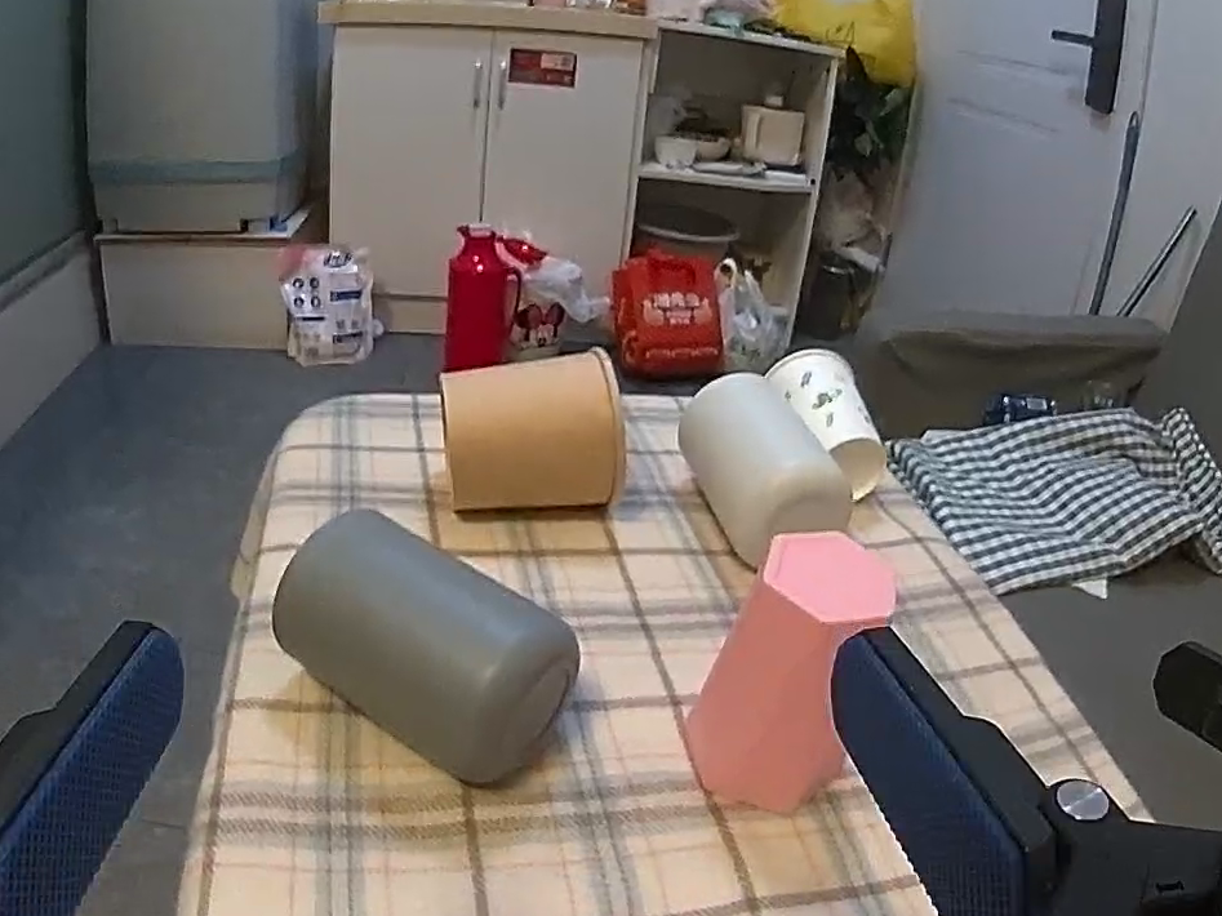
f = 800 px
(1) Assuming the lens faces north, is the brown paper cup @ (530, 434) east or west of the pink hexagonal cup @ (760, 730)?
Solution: west
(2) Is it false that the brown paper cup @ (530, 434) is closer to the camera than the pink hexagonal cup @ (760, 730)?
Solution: yes
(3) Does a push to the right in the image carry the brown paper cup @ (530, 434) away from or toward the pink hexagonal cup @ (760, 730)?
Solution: toward
